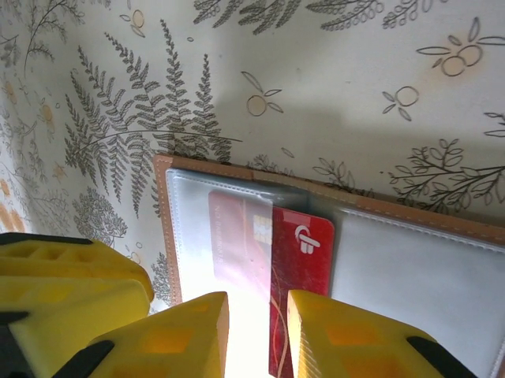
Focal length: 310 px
the red credit card seen at (302, 243) lateral offset from the fingertips = Right by 0.6 inches.
TCP approach offset of the red credit card seen at (302, 243) = 0.7 inches.
